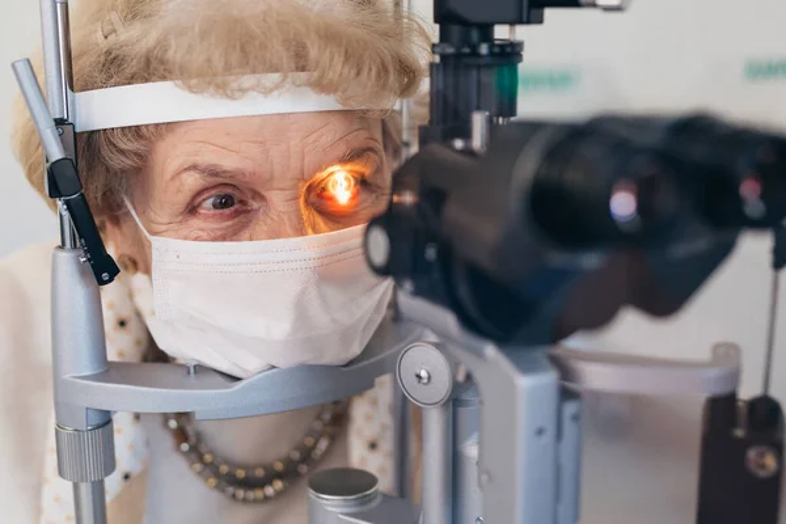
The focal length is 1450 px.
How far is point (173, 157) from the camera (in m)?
0.81
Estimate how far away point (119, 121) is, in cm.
78.9
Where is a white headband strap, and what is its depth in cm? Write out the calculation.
Pixel: (187, 105)
Edges: (75, 108), (379, 108)
Size in pixels = 379 - 75 = 304 px
True size: about 16.4 cm
Depth = focal length * true size / size in pixels = 1450 * 16.4 / 304 = 78.2 cm
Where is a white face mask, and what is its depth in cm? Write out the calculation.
Pixel: (262, 300)
Edges: (139, 300), (388, 300)
Size in pixels = 388 - 139 = 249 px
True size: about 13.5 cm
Depth = focal length * true size / size in pixels = 1450 * 13.5 / 249 = 78.6 cm
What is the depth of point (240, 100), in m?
0.78
